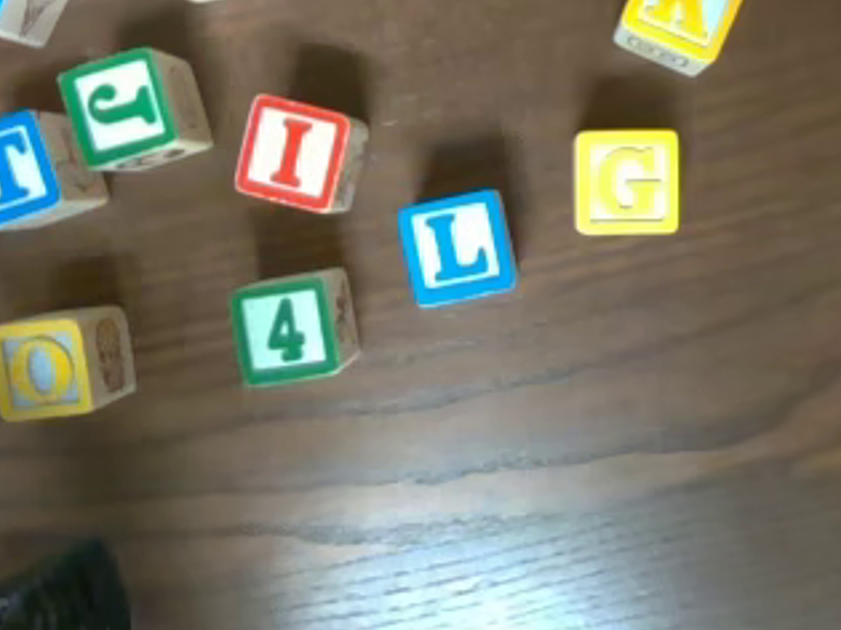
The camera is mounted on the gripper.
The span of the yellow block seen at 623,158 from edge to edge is 0.03 meters.
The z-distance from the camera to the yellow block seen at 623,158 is 0.26 meters.
